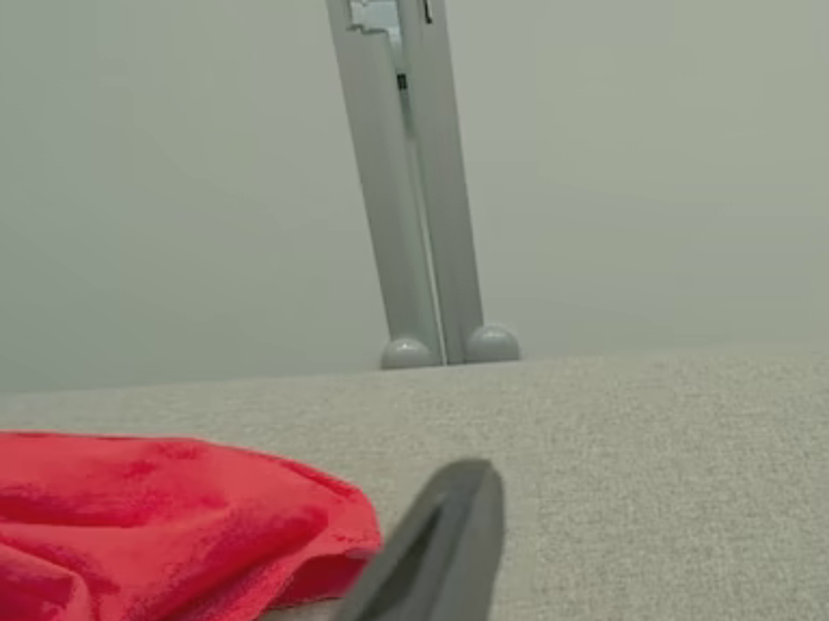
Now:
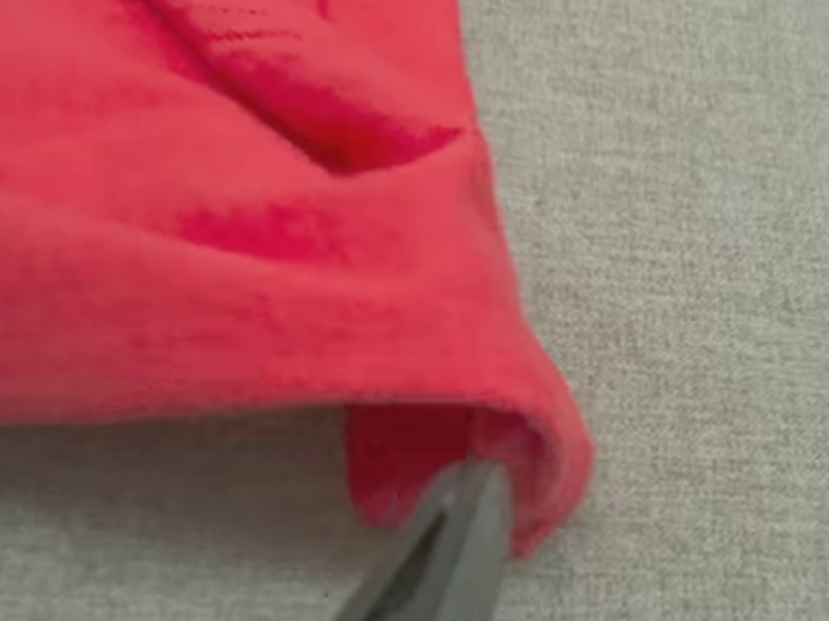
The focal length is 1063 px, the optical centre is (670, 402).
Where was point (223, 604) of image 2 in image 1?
out of view
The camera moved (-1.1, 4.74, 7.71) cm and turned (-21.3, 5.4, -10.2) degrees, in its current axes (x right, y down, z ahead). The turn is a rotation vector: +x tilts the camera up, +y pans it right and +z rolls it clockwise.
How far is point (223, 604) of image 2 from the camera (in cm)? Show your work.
Match in image 1: out of view, so can't triangulate
Depth by eye ≈ 13.1 cm
